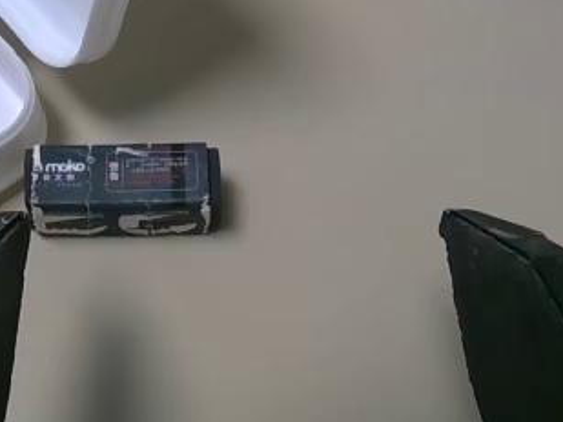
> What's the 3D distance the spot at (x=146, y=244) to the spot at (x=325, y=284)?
4.0 cm
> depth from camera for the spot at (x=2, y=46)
15.8 cm
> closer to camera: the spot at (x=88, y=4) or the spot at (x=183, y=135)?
The spot at (x=88, y=4)
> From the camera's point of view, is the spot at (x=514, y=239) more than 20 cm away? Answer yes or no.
No
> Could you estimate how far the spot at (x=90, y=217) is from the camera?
14.9 cm
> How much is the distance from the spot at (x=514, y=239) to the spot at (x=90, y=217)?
8.4 cm
